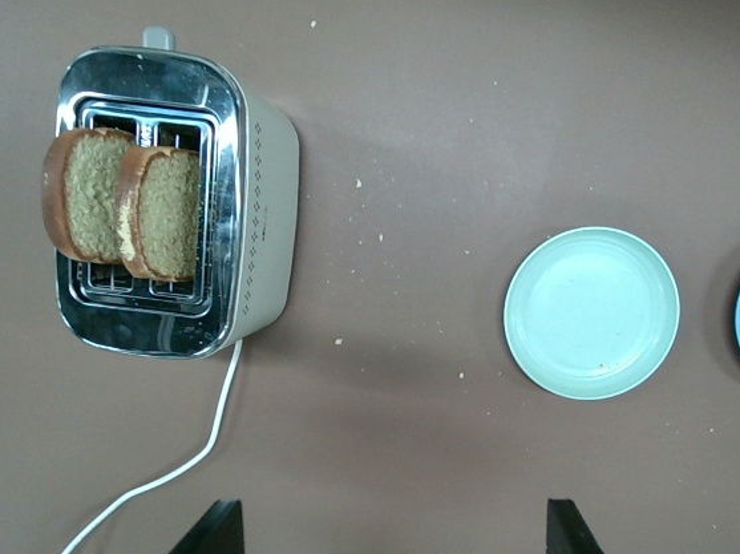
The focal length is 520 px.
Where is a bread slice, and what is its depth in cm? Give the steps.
Location: (84, 157)
Edges: (76, 259), (91, 129)
Size in pixels = sqrt((91 - 76)^2 + (259 - 129)^2) = 131 px
Actual size: about 9.8 cm
Distance = focal length * actual size / size in pixels = 520 * 9.8 / 131 = 38.9 cm
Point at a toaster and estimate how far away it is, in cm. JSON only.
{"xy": [173, 97], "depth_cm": 39.7}
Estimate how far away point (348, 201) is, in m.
0.58
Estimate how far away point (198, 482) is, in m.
0.64
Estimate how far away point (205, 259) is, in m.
0.42
